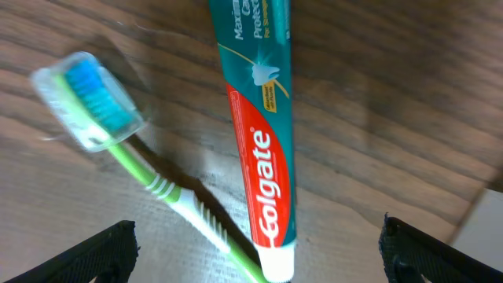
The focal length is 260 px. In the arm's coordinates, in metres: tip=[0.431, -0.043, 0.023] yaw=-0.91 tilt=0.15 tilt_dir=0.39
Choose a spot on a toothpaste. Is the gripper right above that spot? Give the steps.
Toothpaste: at (250, 20)
Going straight down, the gripper lands at: (249, 211)
Error right in the image ≈ 0.000 m
Error up in the image ≈ 0.075 m
Image right, in the arm's axes = (cos(yaw), sin(yaw)) = (cos(-0.91), sin(-0.91)) = (0.614, -0.790)
Image up, in the arm's axes = (-sin(yaw), cos(yaw)) = (0.790, 0.614)
Move = error right × image right + error up × image up = 0.000 × (0.614, -0.790) + 0.075 × (0.790, 0.614) = (0.059, 0.046) m
New position = tip + move = (0.431, -0.043) + (0.059, 0.046) = (0.490, 0.003) m
Length of the move = √(0.059² + 0.046²) = 0.075 m
Lined up (within 0.02 m)? 0.075 ≥ 0.02, so no
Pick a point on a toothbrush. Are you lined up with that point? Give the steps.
Toothbrush: at (82, 93)
Going straight down, the gripper lands at: (249, 211)
Error right in the image ≈ -0.065 m
Error up in the image ≈ 0.049 m
Image right, in the arm's axes = (cos(yaw), sin(yaw)) = (cos(-0.91), sin(-0.91)) = (0.614, -0.790)
Image up, in the arm's axes = (-sin(yaw), cos(yaw)) = (0.790, 0.614)
Move = error right × image right + error up × image up = -0.065 × (0.614, -0.790) + 0.049 × (0.790, 0.614) = (-0.001, 0.081) m
New position = tip + move = (0.431, -0.043) + (-0.001, 0.081) = (0.430, 0.038) m
Length of the move = √((-0.001)² + 0.081²) = 0.081 m
Lined up (within 0.02 m)? 0.081 ≥ 0.02, so no
